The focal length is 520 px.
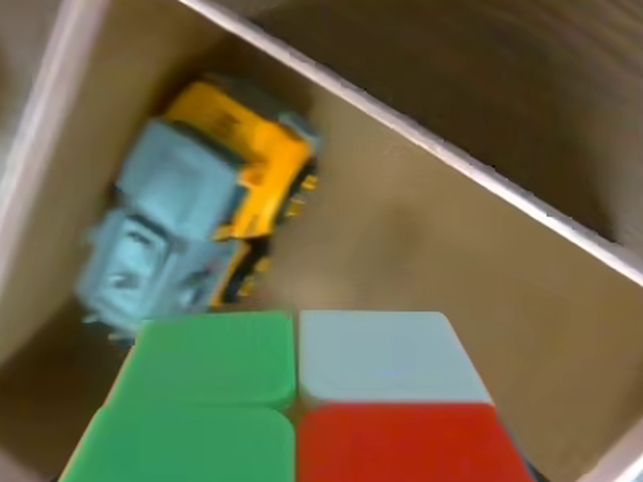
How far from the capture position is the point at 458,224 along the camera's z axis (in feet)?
0.740

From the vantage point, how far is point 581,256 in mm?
218

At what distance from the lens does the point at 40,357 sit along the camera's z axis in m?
0.233

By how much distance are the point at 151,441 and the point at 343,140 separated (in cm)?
18.5

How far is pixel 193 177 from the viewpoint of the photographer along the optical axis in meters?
0.176

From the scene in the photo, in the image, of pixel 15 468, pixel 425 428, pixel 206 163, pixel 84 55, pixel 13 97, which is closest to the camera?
pixel 425 428

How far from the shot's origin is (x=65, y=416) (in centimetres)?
22.5

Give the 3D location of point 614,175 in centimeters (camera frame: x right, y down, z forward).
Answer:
(11.3, -2.5, 21.0)

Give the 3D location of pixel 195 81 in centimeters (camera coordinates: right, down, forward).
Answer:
(-4.9, -6.1, 19.8)

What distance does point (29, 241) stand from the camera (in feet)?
0.575

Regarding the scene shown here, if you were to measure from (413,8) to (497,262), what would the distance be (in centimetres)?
11.0

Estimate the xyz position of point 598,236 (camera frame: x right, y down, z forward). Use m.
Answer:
(0.110, -0.002, 0.214)

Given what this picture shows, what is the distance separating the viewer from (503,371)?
0.770ft

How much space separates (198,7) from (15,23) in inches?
7.17

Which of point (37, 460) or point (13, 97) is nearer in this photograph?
point (37, 460)

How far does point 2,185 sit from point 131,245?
150 mm

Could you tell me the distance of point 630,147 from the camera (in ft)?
0.678

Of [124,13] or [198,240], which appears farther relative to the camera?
[198,240]

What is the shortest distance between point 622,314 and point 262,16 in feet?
0.644

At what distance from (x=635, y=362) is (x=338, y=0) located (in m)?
0.194

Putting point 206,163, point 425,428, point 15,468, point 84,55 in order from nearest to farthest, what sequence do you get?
point 425,428 → point 84,55 → point 206,163 → point 15,468

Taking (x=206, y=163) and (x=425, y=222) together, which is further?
(x=425, y=222)

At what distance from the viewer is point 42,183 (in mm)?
162
